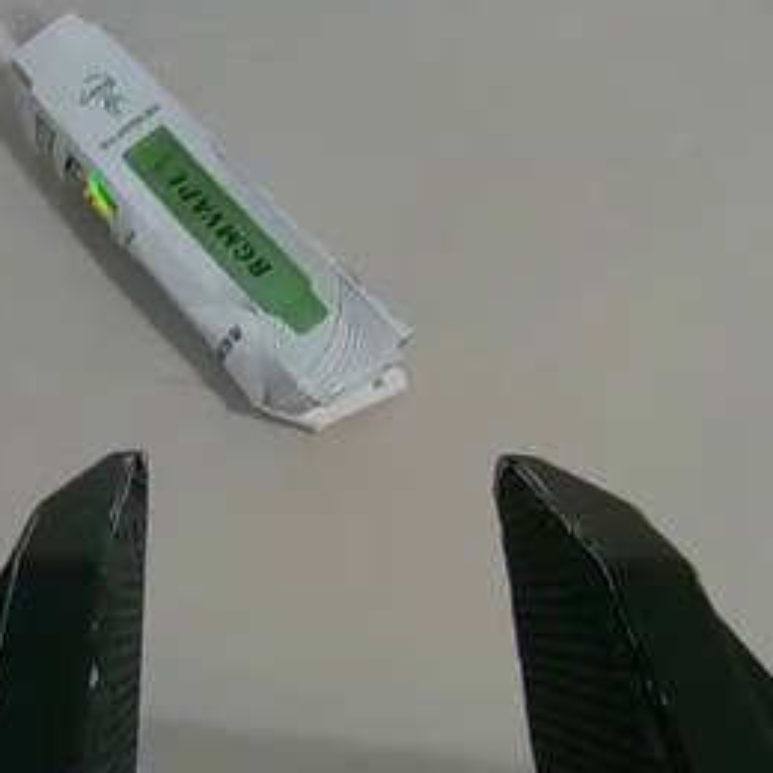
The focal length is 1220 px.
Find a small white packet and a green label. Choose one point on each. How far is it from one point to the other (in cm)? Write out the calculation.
Small white packet: pixel (307, 346), depth ≈ 32.5 cm
Green label: pixel (182, 185), depth ≈ 34.3 cm
Offset in the image plane ≈ 5.7 cm
Depth offset = 34.3 - 32.5 = 1.8 cm
Distance = sqrt(offset in the image plane^2 + depth offset^2) = sqrt(5.7^2 + 1.8^2) = 6.0 cm
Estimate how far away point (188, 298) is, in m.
0.333
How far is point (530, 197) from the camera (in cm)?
38.6
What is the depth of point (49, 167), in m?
0.379
